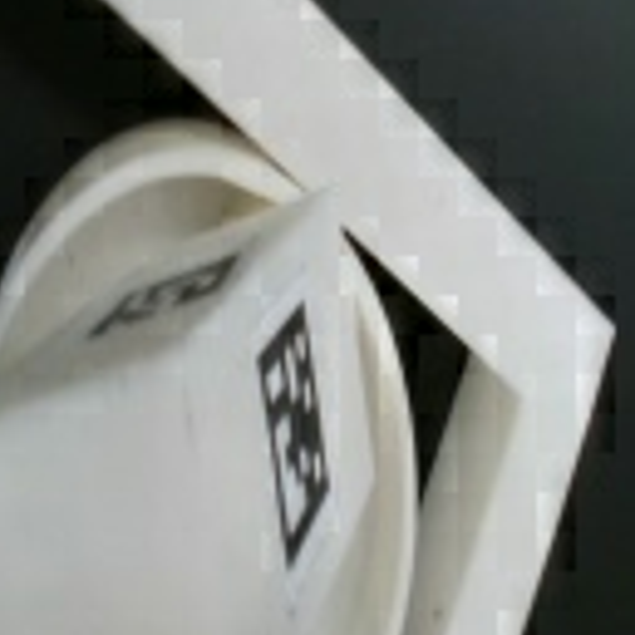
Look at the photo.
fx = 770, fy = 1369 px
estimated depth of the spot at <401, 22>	7.8 inches
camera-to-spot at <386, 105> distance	6.6 inches
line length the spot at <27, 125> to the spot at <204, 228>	1.6 inches
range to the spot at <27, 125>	7.1 inches
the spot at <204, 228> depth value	7.2 inches
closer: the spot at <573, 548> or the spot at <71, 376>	the spot at <71, 376>
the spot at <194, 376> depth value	3.8 inches
